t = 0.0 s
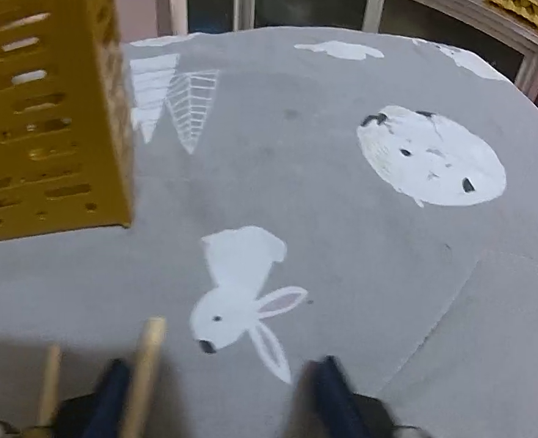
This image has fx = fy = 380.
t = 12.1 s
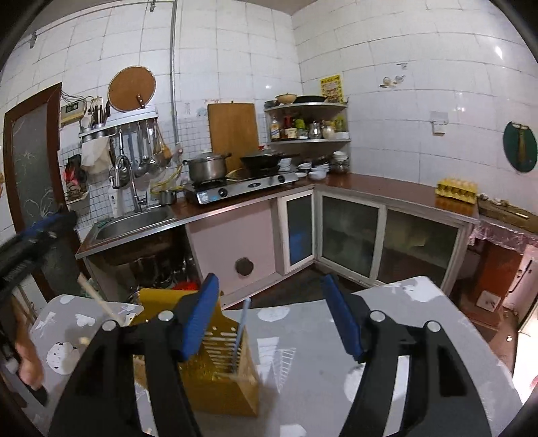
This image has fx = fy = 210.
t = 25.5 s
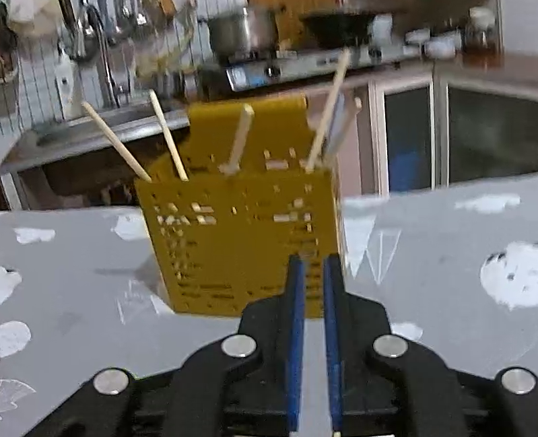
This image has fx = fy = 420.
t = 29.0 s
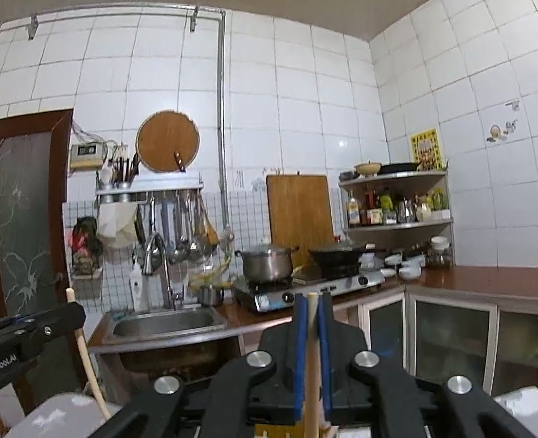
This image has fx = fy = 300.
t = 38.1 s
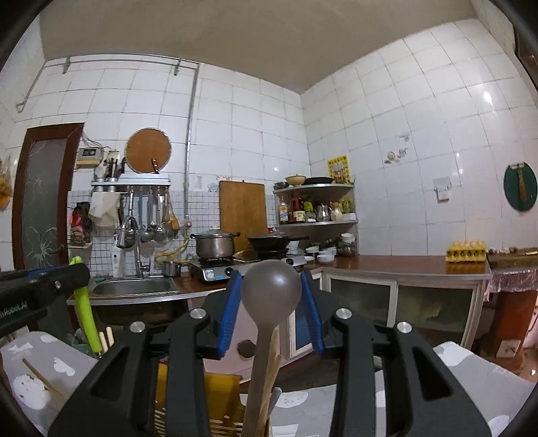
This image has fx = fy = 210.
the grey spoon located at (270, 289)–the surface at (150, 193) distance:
143.3 centimetres.
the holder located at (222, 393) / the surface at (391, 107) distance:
202.7 centimetres.
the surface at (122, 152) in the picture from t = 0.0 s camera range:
14.2 centimetres.
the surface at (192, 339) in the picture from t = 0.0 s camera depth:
12.1 centimetres.
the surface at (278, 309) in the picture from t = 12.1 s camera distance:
37.4 centimetres.
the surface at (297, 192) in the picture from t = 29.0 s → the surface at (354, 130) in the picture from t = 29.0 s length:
72.5 centimetres.
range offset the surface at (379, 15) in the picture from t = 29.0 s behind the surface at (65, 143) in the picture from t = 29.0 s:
51.9 centimetres.
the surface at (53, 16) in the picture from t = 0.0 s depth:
8.7 centimetres.
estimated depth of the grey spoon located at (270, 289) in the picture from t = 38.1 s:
11.1 centimetres.
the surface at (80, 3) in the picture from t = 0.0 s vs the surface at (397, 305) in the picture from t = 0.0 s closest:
The surface at (80, 3) in the picture from t = 0.0 s.
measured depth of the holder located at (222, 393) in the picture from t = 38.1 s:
11.9 centimetres.
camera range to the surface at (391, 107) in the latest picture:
138.2 centimetres.
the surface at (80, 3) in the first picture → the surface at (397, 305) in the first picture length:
15.2 centimetres.
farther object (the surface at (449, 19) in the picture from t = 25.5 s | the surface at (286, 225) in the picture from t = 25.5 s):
The surface at (449, 19) in the picture from t = 25.5 s.
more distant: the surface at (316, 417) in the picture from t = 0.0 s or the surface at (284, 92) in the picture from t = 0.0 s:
The surface at (284, 92) in the picture from t = 0.0 s.
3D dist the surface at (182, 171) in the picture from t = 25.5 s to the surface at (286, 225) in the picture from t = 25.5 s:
11.7 centimetres.
